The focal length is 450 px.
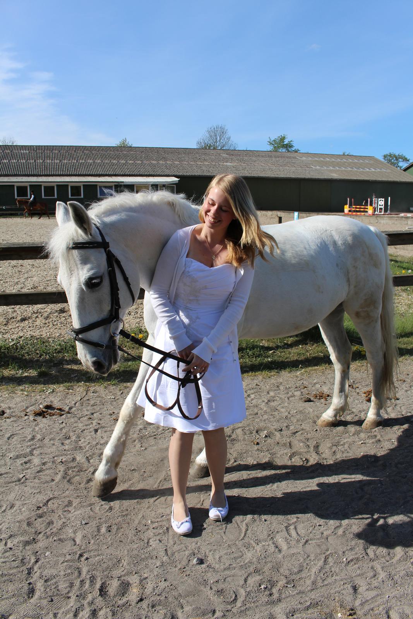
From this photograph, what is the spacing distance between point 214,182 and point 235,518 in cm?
197

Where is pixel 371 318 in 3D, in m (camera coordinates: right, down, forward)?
(1.46, 0.08, 4.03)

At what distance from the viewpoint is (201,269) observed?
2.38 meters

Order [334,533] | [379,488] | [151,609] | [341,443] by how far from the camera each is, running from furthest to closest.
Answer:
1. [341,443]
2. [379,488]
3. [334,533]
4. [151,609]

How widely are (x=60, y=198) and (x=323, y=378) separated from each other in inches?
1284

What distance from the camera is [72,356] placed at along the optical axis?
5469 mm

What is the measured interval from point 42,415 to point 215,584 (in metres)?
2.48

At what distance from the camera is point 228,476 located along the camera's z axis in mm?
3270

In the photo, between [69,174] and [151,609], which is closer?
[151,609]

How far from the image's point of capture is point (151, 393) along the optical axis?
256 cm

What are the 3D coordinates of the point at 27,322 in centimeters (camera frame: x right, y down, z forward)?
(-250, 18, 634)

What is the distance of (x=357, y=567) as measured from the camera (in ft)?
7.61

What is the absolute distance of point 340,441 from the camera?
380 centimetres

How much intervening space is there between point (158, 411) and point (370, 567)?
1350 mm

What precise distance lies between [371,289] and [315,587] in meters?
2.48

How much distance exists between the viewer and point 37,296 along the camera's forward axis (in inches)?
214

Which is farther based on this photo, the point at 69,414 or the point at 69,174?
the point at 69,174

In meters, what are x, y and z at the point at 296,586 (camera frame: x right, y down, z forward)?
(0.43, 1.34, 2.19)

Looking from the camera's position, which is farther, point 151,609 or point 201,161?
point 201,161

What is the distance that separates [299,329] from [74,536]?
2115 mm

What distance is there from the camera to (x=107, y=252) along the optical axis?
235cm

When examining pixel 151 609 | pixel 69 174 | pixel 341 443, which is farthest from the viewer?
pixel 69 174

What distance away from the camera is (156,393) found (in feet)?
8.36
